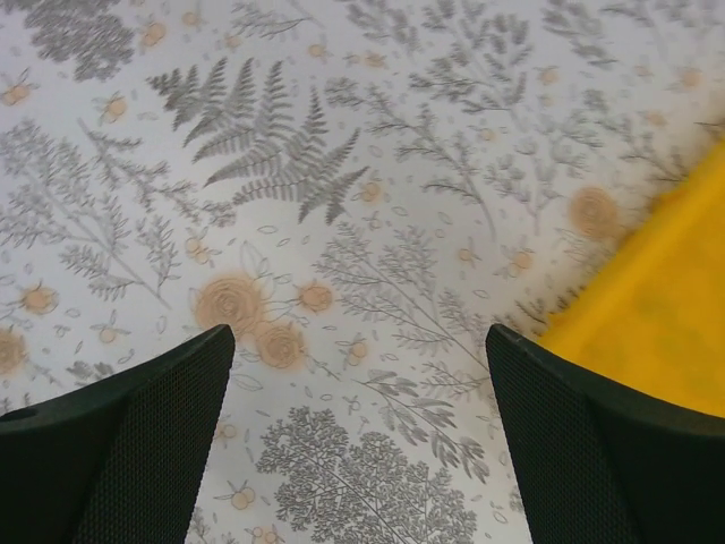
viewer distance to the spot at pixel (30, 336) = 274 mm
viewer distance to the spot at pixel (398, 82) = 315 mm
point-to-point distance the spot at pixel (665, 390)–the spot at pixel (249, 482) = 294 mm
